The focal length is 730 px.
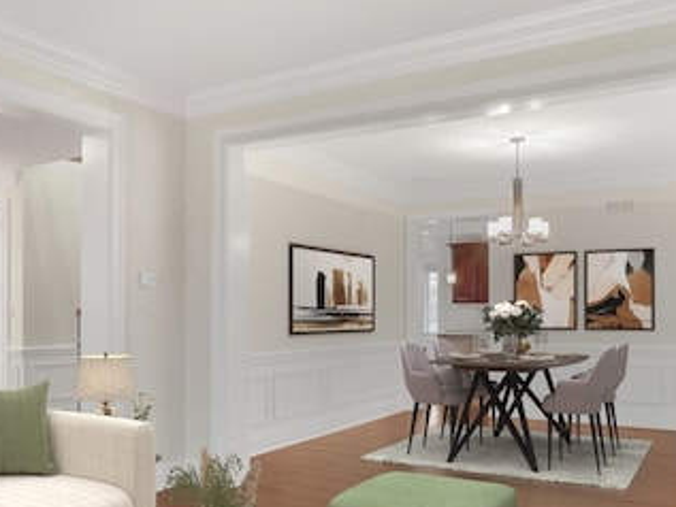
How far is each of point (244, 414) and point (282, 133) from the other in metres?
1.97

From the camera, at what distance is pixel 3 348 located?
6730 millimetres

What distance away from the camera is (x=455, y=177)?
8.29m

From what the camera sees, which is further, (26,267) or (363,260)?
(363,260)

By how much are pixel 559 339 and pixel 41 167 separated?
5.76m

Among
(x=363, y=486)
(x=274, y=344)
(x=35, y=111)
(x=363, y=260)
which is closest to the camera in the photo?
(x=363, y=486)

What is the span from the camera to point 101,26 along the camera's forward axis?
387 cm

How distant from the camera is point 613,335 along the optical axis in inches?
314

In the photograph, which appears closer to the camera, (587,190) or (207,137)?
(207,137)

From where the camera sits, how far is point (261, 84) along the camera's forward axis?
4749 mm

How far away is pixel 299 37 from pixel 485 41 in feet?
3.24

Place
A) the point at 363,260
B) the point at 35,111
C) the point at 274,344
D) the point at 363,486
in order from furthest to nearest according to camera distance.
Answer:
the point at 363,260 → the point at 274,344 → the point at 35,111 → the point at 363,486

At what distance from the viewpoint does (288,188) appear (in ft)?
22.2

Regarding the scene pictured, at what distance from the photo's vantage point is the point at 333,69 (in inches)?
176

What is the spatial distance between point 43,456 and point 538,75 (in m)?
3.10

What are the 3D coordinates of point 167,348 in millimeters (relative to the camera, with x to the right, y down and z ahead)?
(-1169, 650, 4863)

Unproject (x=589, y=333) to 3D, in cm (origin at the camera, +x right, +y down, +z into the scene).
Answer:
(274, 89, 810)

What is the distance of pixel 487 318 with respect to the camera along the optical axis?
22.4ft

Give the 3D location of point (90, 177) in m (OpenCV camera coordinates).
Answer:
(-1.57, -0.47, 4.59)

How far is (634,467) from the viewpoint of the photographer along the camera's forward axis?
220 inches

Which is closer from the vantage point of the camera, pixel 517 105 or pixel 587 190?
pixel 517 105

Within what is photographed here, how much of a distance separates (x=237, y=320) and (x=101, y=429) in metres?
1.89

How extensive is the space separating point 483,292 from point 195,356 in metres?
5.07
